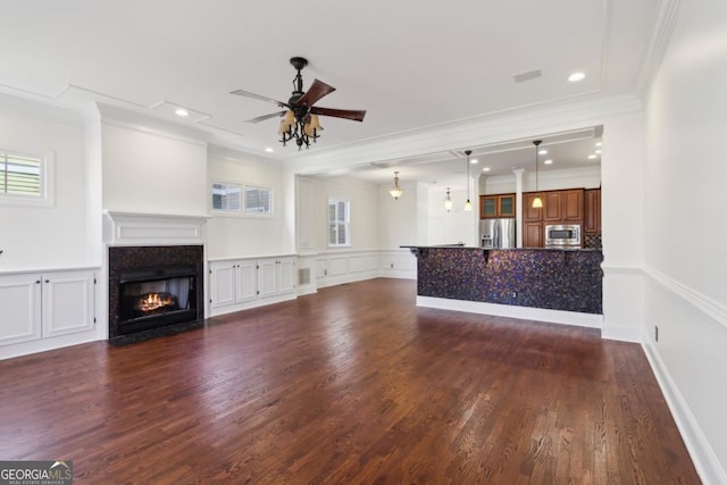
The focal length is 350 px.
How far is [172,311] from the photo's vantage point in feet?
17.4

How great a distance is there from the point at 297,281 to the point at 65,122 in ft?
15.2

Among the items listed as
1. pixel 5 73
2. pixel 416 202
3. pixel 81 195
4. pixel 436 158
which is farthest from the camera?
pixel 416 202

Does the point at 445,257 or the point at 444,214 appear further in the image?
the point at 444,214

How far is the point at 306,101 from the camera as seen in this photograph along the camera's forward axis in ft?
10.4

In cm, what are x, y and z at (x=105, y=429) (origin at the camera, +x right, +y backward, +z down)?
(-175, -240, 127)

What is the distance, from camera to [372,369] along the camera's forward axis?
11.3 ft

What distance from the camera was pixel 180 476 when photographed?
1923mm

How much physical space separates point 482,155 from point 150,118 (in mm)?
5436

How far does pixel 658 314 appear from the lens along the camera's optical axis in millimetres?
3281

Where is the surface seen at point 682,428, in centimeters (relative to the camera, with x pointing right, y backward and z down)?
(207, -230, 121)

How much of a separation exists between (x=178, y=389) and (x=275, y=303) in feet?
12.6

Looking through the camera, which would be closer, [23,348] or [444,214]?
[23,348]

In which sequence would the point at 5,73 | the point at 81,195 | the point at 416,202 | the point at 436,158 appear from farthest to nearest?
the point at 416,202
the point at 436,158
the point at 81,195
the point at 5,73

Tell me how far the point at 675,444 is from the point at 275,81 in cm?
442

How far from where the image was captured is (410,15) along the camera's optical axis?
2686 millimetres

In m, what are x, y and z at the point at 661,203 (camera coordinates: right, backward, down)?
(2.64, -3.14, -0.34)

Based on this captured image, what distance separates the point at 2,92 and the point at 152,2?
3.06 m

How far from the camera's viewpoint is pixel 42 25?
110 inches

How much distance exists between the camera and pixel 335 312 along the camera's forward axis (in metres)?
6.03

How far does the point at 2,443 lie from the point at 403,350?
10.7ft

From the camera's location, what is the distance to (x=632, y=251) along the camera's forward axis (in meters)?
4.31

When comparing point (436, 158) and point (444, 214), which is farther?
point (444, 214)
